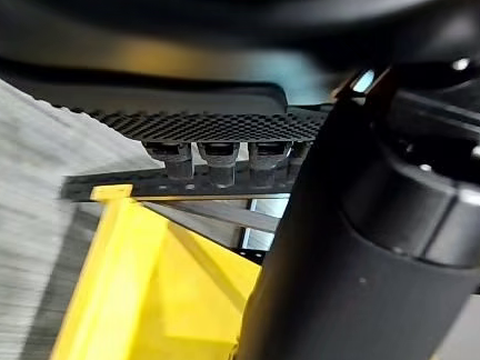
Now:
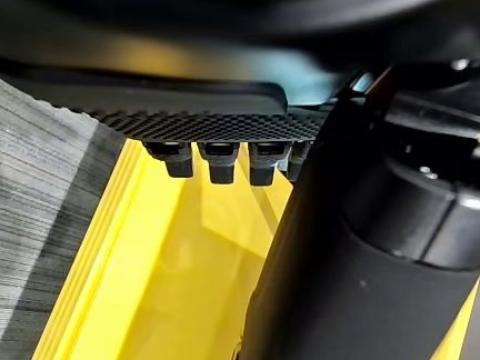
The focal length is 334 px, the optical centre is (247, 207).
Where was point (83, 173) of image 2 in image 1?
[50, 294]
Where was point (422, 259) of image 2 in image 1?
on the gripper
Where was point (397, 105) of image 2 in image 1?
on the gripper
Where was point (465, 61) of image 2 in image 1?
on the gripper
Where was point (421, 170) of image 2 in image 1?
on the gripper
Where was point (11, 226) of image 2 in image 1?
out of view
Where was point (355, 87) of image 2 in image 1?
on the gripper
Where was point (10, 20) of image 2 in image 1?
on the gripper
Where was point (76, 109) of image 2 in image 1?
on the gripper
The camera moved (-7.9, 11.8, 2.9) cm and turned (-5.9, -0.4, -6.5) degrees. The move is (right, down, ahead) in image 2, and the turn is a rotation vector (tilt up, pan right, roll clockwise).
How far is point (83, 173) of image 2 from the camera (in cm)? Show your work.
In image 1: (50, 294)
Lens distortion: small
Without the rotation = (50, 294) rotated by (5.9, 0.4, 6.5) degrees = (50, 236)
Disparity in y = 236 - 173 = 63 px
Pixels from centre = 236 - 207 = 29 px
Depth = (focal length · move down - pixels from centre · move ahead) / disparity = (334 · 11.8 - 29 · 2.9) / 63 = (3941.2 - 84.1) / 63 = 3857.1 / 63 = 61.2 cm
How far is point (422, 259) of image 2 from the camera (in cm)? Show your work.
In image 1: it moves with the camera, so can't triangulate
Estimated depth ≈ 5.2 cm
